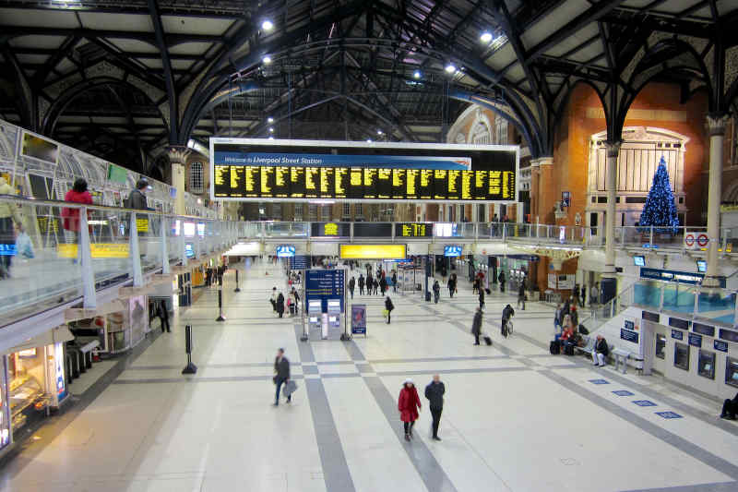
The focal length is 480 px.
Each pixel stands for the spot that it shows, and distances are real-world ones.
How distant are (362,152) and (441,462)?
529 inches

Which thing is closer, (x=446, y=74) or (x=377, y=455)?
(x=377, y=455)

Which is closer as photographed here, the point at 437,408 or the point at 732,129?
the point at 437,408

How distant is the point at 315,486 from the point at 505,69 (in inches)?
984

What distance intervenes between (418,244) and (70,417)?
49.5 ft

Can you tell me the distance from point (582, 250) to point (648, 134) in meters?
9.66

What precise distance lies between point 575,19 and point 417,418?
17.4 meters

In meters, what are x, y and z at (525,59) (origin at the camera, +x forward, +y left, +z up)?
(23.17, -7.55, 9.00)

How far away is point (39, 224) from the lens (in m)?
4.36

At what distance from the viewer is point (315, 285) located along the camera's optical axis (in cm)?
1894

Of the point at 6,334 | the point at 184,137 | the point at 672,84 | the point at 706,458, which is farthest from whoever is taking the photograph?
the point at 672,84

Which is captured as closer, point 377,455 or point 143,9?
point 377,455

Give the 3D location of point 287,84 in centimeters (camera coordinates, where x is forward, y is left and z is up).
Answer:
(3394, 577, 1141)

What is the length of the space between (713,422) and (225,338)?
15.6 metres

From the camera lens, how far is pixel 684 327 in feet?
44.3

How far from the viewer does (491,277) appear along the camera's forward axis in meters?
37.7

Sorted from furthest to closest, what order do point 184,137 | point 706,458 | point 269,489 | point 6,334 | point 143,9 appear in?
point 184,137, point 143,9, point 706,458, point 269,489, point 6,334

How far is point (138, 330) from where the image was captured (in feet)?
58.8

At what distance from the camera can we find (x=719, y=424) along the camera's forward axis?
1087 centimetres

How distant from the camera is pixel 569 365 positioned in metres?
15.5

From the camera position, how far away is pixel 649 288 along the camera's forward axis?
14938mm

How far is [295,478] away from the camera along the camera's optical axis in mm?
8180

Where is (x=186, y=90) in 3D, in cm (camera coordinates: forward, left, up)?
(2294, 871, 745)
